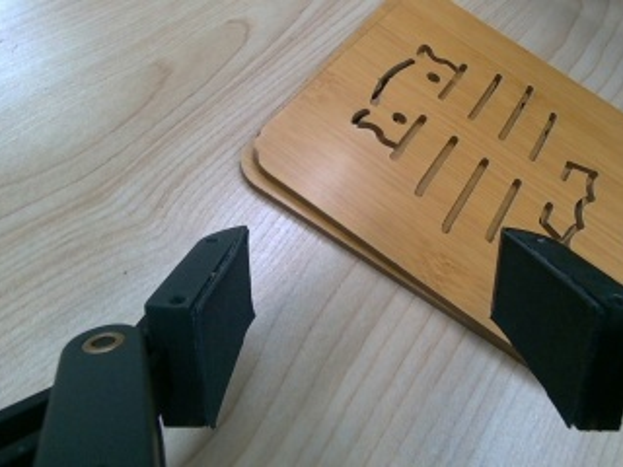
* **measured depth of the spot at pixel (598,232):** 0.16 meters
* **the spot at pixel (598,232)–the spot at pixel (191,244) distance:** 0.15 meters
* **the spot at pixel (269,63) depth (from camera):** 0.18 meters
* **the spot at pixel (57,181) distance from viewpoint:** 0.14 meters
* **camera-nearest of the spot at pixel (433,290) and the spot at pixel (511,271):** the spot at pixel (511,271)
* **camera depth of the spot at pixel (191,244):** 0.14 meters
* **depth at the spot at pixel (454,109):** 0.17 meters
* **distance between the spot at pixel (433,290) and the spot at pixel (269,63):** 0.11 meters
